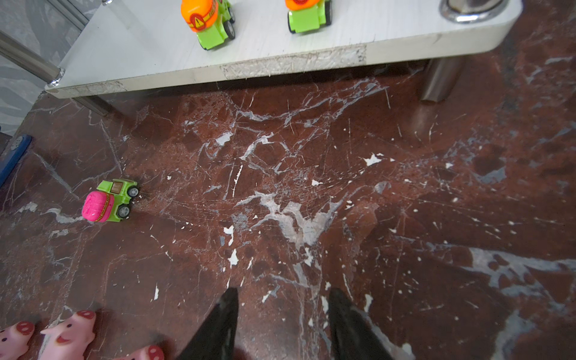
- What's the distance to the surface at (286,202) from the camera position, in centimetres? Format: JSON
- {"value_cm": 18}
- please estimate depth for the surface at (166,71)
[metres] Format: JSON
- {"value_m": 0.20}
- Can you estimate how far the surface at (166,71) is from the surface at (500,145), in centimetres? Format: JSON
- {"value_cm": 28}
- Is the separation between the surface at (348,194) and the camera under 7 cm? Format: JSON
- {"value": false}
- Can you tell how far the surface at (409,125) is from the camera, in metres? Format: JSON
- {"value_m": 0.17}
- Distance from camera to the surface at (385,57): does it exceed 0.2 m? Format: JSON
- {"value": false}
